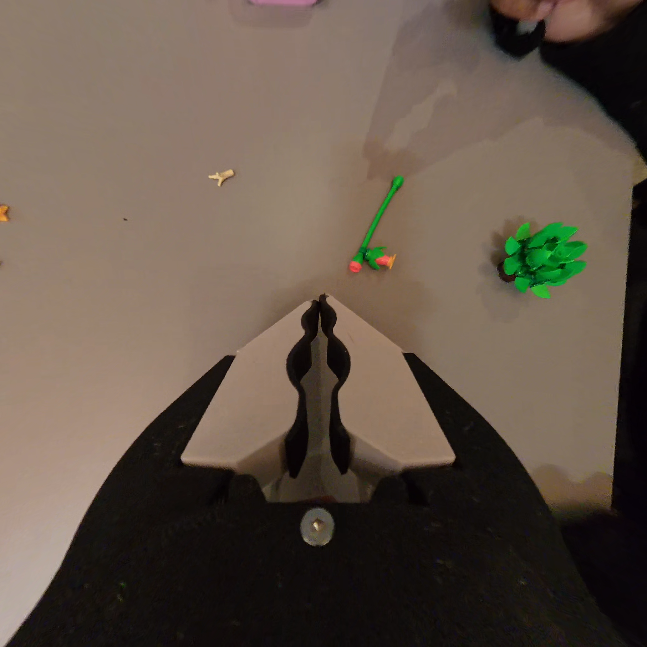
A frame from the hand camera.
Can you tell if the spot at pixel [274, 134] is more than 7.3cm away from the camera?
yes

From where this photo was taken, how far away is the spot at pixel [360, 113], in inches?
8in

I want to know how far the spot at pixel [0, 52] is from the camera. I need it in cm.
14cm

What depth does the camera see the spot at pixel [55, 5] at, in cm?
15cm

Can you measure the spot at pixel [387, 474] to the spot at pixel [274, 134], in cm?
19cm

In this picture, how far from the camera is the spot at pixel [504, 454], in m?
0.07m

